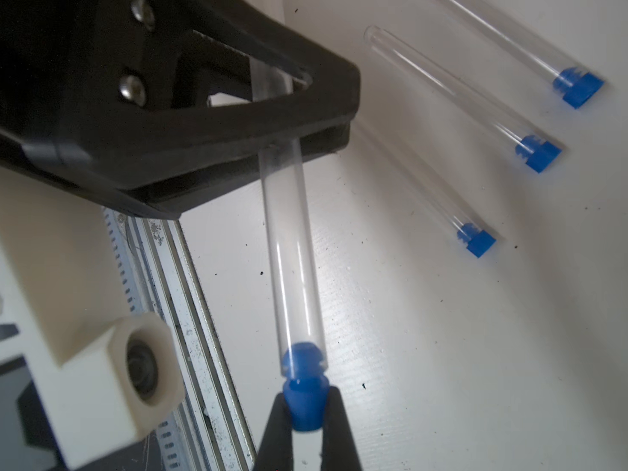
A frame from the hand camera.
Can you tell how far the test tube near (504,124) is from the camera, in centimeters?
18.9
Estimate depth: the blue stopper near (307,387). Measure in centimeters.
8.5
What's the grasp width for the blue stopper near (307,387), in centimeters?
1.4
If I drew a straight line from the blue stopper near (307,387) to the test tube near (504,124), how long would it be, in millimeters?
203
